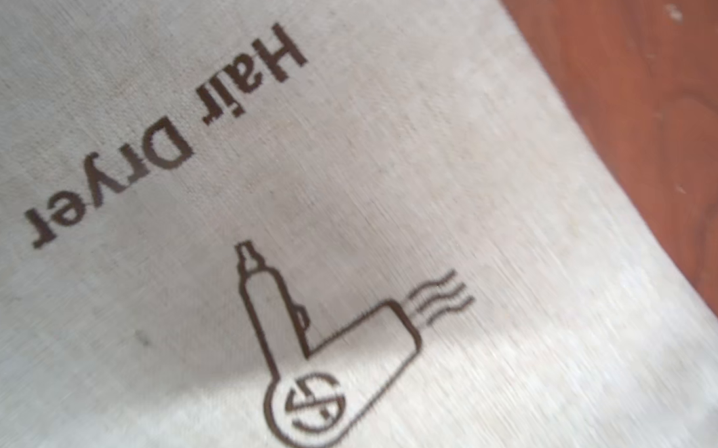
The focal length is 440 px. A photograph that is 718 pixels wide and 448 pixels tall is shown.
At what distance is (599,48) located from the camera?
13.7 cm

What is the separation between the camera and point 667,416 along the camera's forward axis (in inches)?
5.46

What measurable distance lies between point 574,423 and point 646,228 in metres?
0.067

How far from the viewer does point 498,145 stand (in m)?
0.137

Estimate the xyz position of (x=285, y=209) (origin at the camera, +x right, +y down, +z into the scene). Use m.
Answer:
(-0.021, -0.004, 0.139)

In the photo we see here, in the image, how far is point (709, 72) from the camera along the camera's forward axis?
5.37 inches

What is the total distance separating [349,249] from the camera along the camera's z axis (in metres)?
0.139

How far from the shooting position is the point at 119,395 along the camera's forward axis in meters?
0.141

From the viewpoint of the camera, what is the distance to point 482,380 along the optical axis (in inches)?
5.47

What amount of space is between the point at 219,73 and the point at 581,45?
0.114 metres

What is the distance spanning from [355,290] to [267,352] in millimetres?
32

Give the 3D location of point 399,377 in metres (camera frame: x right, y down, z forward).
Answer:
(0.014, 0.046, 0.139)

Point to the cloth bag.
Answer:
(210, 133)

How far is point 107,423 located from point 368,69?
0.411 feet

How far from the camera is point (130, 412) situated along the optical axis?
0.464 ft
